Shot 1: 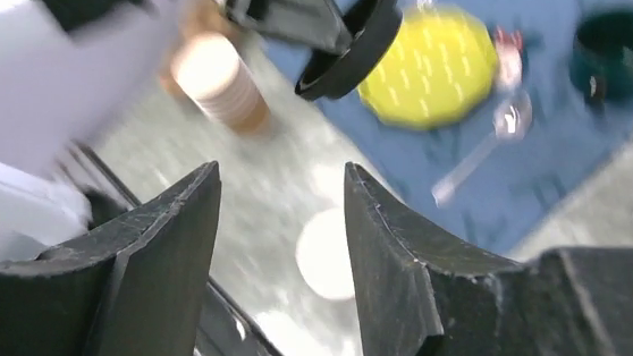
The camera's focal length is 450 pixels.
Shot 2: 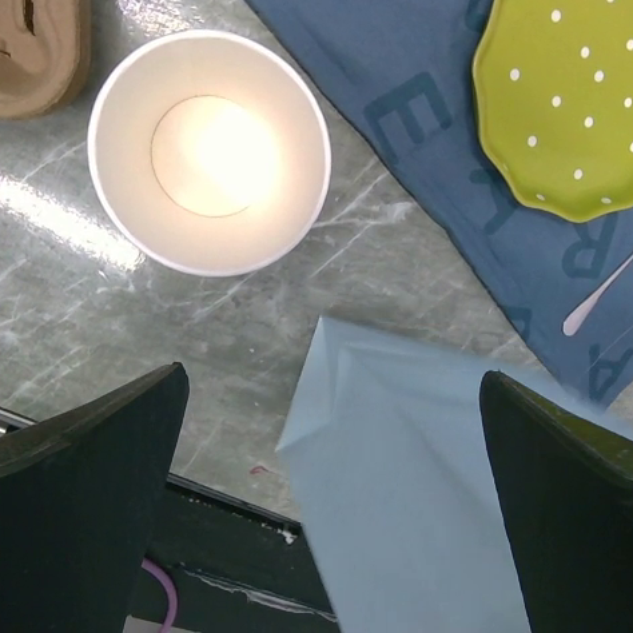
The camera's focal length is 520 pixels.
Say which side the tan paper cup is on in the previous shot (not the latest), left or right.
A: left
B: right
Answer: A
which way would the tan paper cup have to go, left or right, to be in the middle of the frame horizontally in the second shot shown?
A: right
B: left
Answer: A
